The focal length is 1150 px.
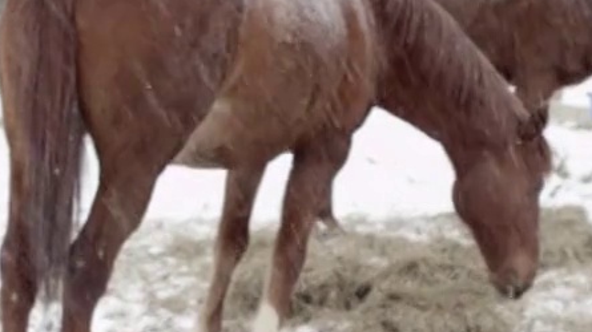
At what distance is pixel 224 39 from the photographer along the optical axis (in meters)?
3.32

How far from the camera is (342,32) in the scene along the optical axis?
3.90 metres

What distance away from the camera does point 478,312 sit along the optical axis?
4305 mm

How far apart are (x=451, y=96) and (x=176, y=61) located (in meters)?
1.46

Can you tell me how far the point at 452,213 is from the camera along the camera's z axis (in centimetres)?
673

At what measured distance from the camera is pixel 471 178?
433cm

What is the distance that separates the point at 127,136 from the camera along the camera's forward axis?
3147 mm

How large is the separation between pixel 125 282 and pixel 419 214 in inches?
87.7

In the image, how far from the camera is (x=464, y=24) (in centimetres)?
602

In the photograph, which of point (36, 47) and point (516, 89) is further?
point (516, 89)

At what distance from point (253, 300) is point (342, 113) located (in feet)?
3.73

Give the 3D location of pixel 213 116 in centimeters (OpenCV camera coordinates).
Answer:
(-26, -16, 360)

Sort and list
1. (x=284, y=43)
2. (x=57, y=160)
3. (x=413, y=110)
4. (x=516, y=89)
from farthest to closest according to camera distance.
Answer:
(x=516, y=89) > (x=413, y=110) > (x=284, y=43) > (x=57, y=160)

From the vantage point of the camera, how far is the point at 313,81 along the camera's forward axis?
374 cm

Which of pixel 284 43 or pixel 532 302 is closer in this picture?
pixel 284 43

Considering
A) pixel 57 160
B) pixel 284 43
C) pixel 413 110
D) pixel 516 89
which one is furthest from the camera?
pixel 516 89

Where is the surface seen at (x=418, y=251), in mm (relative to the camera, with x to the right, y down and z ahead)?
(565, 395, 5288)

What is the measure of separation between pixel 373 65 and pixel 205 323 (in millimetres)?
1102

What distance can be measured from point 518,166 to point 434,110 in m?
0.39

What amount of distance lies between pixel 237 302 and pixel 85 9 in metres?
1.96

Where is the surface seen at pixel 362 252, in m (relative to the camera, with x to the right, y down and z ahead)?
(0.32, 0.41, 5.48)

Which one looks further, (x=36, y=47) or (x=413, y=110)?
(x=413, y=110)

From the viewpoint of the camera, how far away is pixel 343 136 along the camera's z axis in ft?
13.2
